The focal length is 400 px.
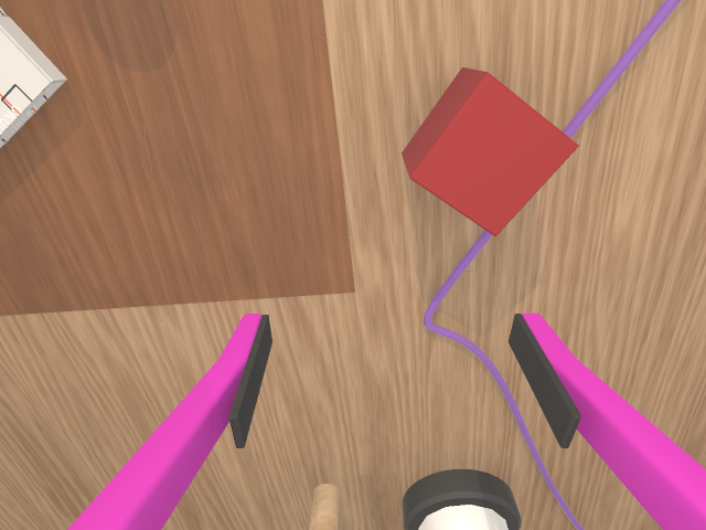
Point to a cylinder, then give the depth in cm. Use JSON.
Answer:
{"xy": [324, 508], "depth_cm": 30.3}

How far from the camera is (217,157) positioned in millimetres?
198

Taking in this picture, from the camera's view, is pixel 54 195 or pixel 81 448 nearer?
pixel 54 195

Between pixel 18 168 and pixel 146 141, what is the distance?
71mm

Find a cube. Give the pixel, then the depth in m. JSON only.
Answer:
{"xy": [484, 150], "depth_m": 0.149}

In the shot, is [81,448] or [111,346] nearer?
[111,346]

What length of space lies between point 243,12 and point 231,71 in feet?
0.078

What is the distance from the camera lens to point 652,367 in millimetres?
252

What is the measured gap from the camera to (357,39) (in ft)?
0.567

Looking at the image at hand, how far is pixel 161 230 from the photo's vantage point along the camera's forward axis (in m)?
0.218

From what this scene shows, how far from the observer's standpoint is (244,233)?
0.218 metres

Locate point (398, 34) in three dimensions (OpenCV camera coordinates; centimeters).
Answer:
(2.0, -9.8, 17.1)

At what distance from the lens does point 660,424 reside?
276 mm

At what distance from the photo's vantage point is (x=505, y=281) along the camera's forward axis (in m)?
0.227

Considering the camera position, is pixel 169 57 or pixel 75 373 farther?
pixel 75 373

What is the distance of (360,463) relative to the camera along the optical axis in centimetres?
30.7

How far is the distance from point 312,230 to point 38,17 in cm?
15.0

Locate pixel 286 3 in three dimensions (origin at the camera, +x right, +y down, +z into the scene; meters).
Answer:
(-0.028, -0.109, 0.167)

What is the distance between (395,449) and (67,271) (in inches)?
9.73
